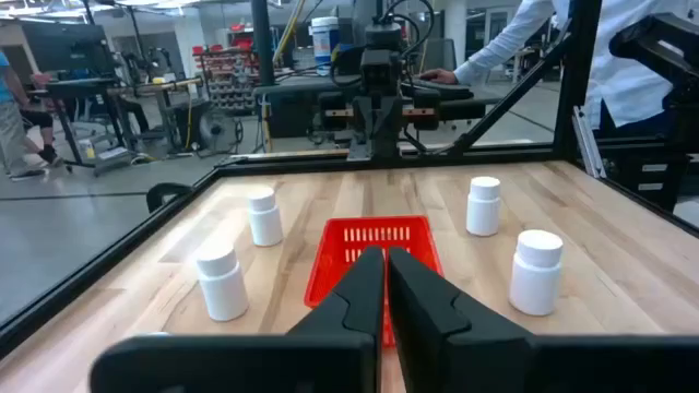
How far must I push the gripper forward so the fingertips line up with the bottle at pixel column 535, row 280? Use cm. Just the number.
13.4
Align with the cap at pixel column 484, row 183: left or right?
right
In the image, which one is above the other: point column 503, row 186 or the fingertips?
point column 503, row 186
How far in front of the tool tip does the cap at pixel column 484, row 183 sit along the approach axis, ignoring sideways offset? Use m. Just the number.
0.241
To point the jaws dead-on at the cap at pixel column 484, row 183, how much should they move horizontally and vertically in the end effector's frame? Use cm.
right 12.0 and down 5.0
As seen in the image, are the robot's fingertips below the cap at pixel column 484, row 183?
yes
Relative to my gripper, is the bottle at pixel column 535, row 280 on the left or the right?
right
